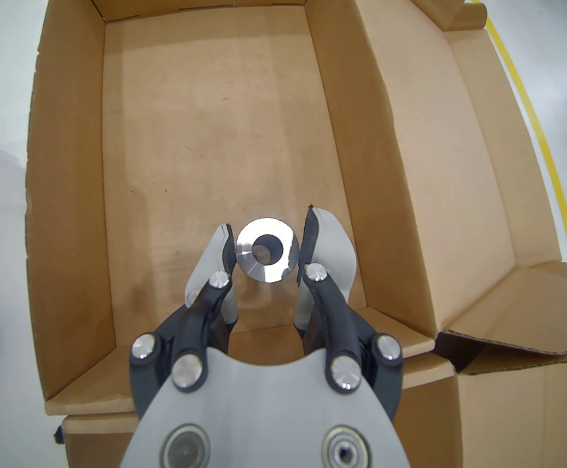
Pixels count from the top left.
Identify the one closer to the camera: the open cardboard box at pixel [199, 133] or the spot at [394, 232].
The spot at [394, 232]

